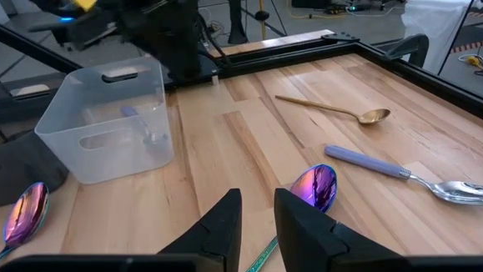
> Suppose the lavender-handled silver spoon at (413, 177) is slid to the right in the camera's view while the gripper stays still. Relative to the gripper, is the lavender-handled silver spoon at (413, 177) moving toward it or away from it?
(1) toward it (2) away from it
(2) away from it
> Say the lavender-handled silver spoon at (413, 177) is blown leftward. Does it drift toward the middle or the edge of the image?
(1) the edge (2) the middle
(2) the middle
